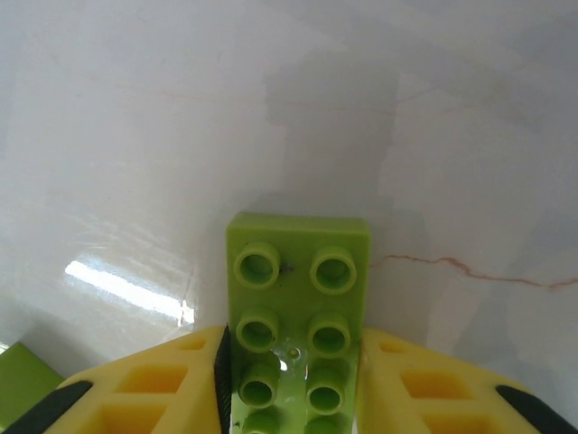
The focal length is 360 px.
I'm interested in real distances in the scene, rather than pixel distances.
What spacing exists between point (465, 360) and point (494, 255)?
3.0cm

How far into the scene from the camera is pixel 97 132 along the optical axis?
3.28 inches

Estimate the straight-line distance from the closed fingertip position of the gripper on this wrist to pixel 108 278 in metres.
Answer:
0.052

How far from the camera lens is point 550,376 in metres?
0.091

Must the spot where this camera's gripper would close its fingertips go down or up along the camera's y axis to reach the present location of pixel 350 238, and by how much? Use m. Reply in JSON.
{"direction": "up", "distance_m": 0.029}

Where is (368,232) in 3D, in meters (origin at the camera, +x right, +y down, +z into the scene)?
(0.018, 0.003, 0.077)

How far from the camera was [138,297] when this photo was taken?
96 mm

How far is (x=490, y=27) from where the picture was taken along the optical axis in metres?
0.069

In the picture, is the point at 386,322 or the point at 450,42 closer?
the point at 450,42

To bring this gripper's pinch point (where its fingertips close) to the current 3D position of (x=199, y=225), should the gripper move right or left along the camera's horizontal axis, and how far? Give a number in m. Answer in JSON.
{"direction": "left", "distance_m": 0.023}

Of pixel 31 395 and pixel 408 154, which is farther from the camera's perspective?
pixel 31 395

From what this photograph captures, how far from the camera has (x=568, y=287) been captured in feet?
0.273

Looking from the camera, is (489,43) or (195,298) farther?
(195,298)

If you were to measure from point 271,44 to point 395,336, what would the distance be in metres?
0.071

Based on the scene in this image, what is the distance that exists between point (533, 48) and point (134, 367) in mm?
101

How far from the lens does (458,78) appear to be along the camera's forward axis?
0.237ft

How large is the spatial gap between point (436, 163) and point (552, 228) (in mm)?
31

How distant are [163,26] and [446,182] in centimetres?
7.0

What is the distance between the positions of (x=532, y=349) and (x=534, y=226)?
3.3 centimetres

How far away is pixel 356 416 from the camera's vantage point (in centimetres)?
9.5

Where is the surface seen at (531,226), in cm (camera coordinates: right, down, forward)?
(5.5, 0.2, 8.0)

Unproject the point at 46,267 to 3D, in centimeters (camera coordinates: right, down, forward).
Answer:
(-6.6, 1.4, 9.6)

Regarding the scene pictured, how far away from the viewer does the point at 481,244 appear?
0.082 m

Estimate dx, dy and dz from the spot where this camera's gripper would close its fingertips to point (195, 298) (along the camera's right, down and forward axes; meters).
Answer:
(-0.026, -0.012, 0.000)

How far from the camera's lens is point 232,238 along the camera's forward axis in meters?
0.078
